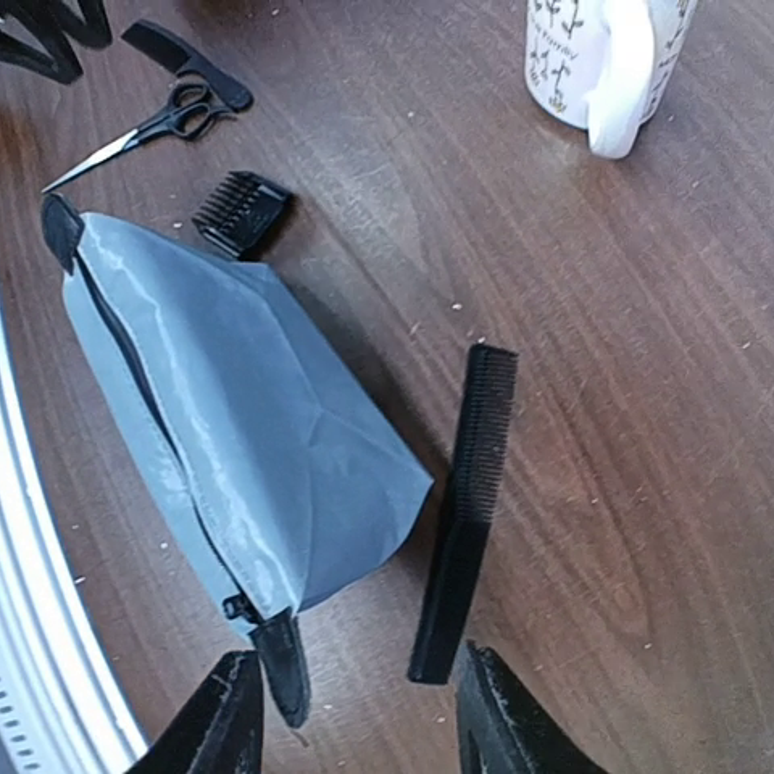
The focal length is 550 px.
Prompt: I need to point straight at the scissors. How much left/right, how much up/down?
Response: 11.6 cm to the left; 12.4 cm up

Prompt: What is the projected distance from the fingertips to the comb near (479, 452) along the approach direction?
Response: 16.3 cm

Prompt: Where is the comb near (479, 452) left-right relative to the gripper fingers, and how far?
Response: 6.1 cm to the right

Prompt: Relative to the gripper, where exactly is the white mug: left/right, above/below, ahead/behind?
Response: 11.3 cm to the right; 14.0 cm up; 17.4 cm forward

Prompt: how far ahead along the gripper direction is the scissors
Response: 33.0 cm

